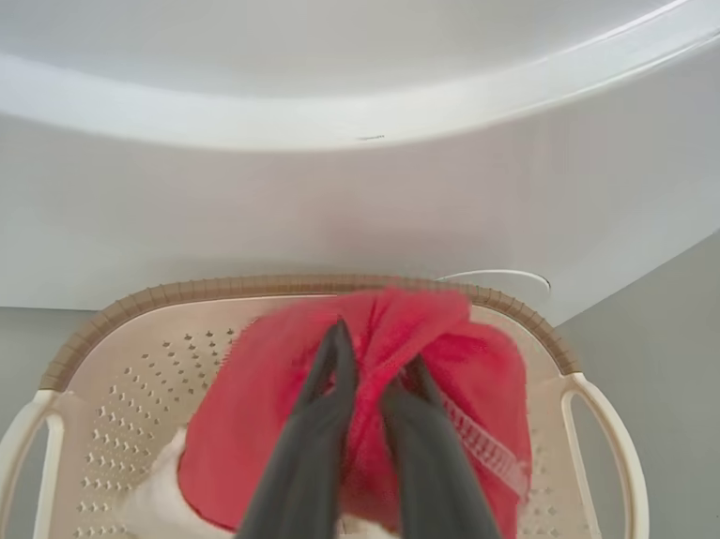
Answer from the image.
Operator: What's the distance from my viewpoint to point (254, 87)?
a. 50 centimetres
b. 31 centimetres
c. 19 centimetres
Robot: c. 19 centimetres
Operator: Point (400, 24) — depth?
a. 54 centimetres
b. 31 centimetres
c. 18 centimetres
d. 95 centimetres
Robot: c. 18 centimetres
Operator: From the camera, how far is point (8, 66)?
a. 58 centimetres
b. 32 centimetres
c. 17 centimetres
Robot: c. 17 centimetres
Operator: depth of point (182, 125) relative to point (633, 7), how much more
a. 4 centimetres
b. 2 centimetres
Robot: a. 4 centimetres
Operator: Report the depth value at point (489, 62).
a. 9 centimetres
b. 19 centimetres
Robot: b. 19 centimetres
